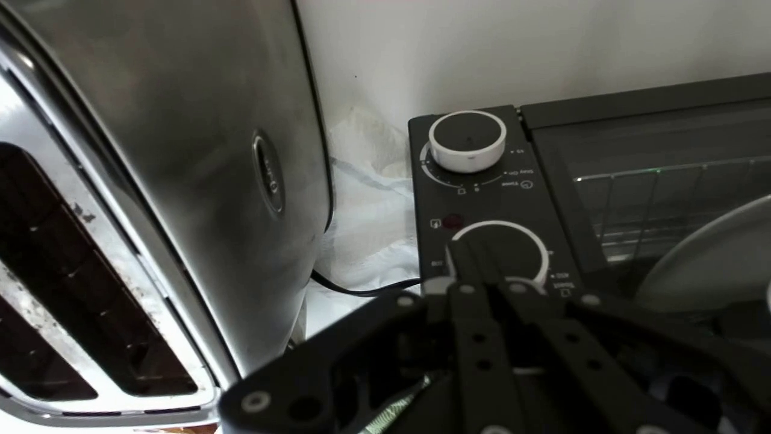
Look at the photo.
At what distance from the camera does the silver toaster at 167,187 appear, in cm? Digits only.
14.3
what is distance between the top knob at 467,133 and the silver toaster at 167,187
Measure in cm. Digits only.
15.5
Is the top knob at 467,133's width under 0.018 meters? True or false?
False.
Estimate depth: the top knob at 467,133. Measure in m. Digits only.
0.241
